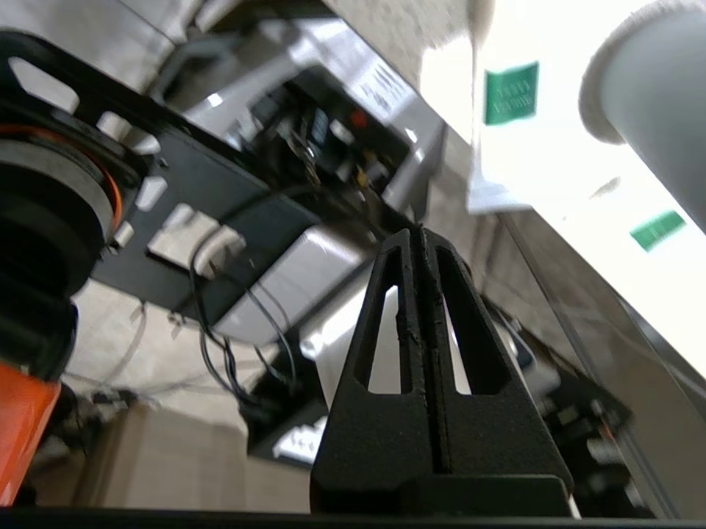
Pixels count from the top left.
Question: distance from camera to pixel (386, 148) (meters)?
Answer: 0.947

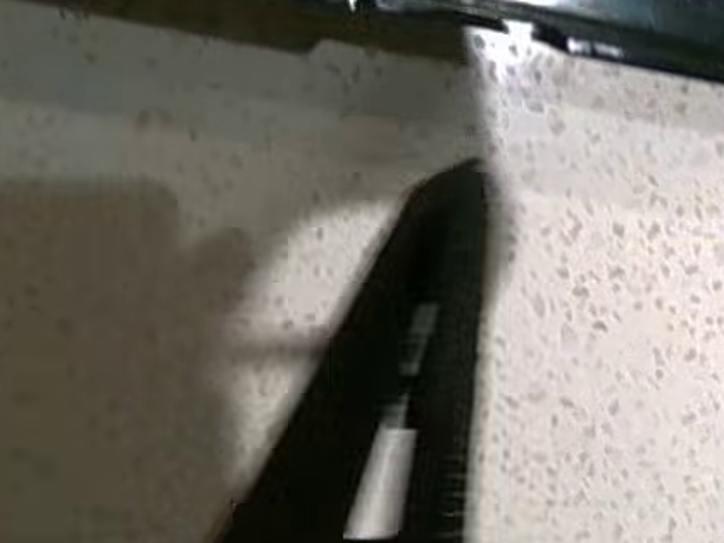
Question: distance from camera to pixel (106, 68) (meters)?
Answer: 0.296

